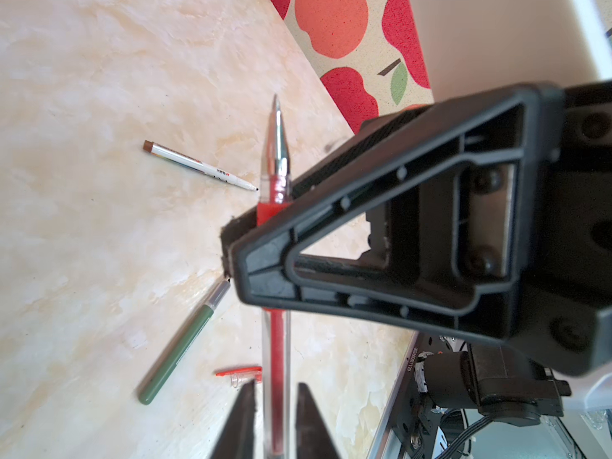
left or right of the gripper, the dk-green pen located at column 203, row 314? My answer: left.
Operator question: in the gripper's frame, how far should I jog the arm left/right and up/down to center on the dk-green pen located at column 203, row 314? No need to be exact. It's 6 centimeters left and 8 centimeters down in the gripper's frame.
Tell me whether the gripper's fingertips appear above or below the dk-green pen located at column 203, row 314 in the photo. In the photo, the gripper's fingertips are below the dk-green pen located at column 203, row 314.
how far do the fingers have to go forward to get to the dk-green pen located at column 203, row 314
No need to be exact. Close to 13 centimeters.
